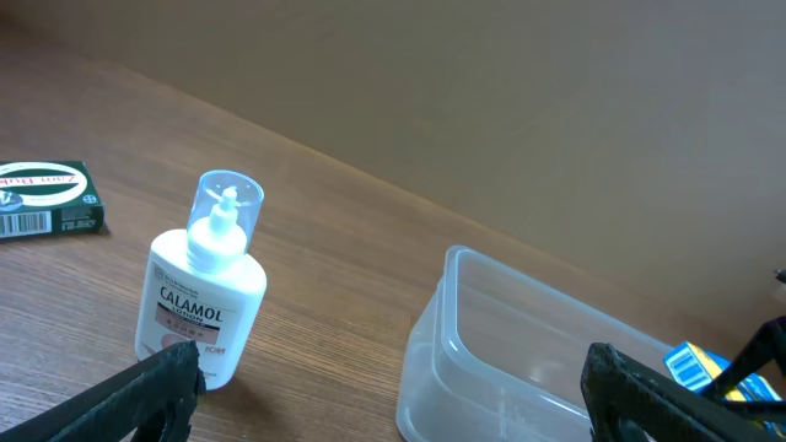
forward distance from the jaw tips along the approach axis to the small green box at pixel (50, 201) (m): 0.182
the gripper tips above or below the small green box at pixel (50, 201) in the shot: below
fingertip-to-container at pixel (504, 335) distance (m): 0.299
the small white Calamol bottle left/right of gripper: left
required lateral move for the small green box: left
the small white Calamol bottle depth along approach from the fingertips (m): 0.090
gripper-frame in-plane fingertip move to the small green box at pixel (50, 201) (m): left by 0.240 and down by 0.037
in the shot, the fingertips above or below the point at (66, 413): above
